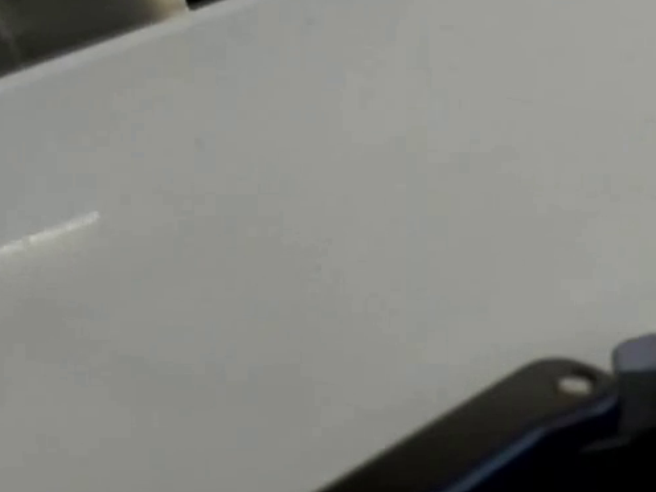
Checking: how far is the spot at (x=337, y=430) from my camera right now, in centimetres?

Estimated at 24cm.

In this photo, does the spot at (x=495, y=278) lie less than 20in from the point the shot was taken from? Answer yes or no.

Yes

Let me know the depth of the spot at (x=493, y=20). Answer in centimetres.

Depth: 22cm.

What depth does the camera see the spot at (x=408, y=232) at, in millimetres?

I'd say 234mm.

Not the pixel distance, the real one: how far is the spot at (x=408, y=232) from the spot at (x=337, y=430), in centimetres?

Around 5cm, point to point.

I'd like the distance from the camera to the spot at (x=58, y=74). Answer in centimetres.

About 22cm.

